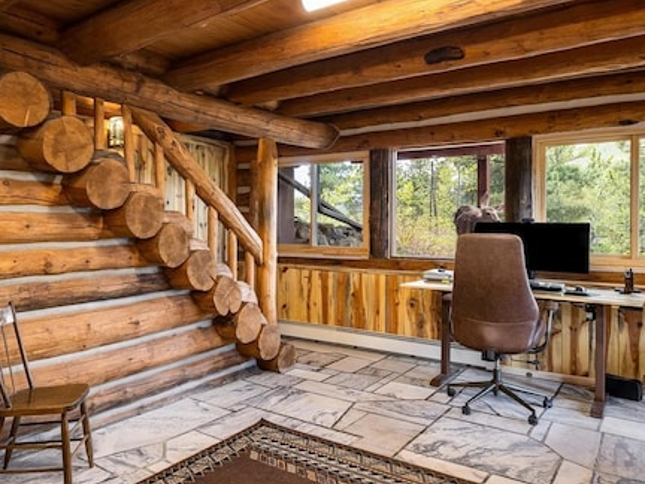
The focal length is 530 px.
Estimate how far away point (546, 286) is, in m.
4.178
